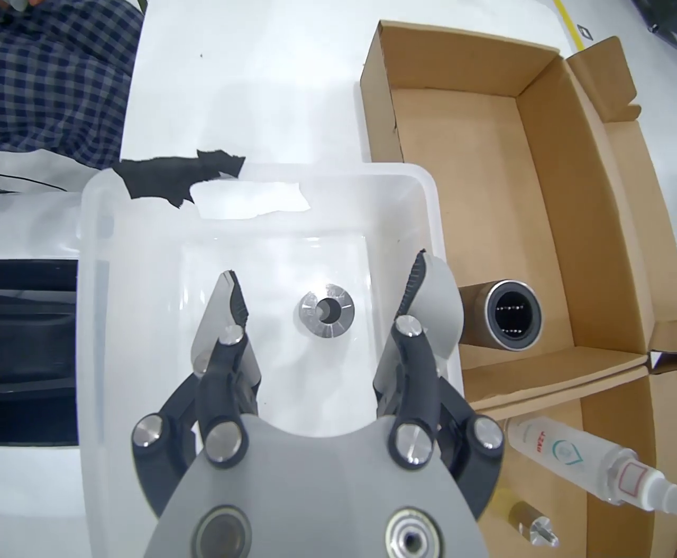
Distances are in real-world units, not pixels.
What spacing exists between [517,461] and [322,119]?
0.392 meters

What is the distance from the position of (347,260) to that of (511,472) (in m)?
0.259

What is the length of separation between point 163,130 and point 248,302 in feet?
0.609

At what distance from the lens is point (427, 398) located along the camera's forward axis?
0.067m

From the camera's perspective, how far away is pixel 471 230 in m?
0.256

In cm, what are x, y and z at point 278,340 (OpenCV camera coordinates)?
(-4.3, 6.3, 21.8)

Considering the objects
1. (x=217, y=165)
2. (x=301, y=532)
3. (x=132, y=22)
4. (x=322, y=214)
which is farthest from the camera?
(x=132, y=22)

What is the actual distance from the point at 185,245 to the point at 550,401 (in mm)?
312

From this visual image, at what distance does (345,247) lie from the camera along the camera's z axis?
0.238 metres

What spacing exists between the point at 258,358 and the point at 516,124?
0.387 metres

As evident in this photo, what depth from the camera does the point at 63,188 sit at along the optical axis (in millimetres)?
706

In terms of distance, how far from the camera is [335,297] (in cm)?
17.9

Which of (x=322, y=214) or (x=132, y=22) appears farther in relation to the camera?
(x=132, y=22)

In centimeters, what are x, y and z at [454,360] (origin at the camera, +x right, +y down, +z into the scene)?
(6.9, 5.1, 13.6)

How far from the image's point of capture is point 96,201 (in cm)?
12.7

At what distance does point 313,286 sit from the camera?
22.9 cm

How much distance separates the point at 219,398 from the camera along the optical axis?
0.223 feet

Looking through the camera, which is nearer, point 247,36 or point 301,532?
point 301,532

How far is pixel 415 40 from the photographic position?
0.220 m

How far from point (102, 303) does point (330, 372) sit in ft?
0.545

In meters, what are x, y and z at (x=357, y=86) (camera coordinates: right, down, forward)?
(0.032, -0.199, 0.272)

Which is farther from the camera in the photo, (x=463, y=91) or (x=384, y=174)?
(x=463, y=91)

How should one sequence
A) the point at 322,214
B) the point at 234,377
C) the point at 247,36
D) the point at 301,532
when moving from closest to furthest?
the point at 301,532 < the point at 234,377 < the point at 322,214 < the point at 247,36
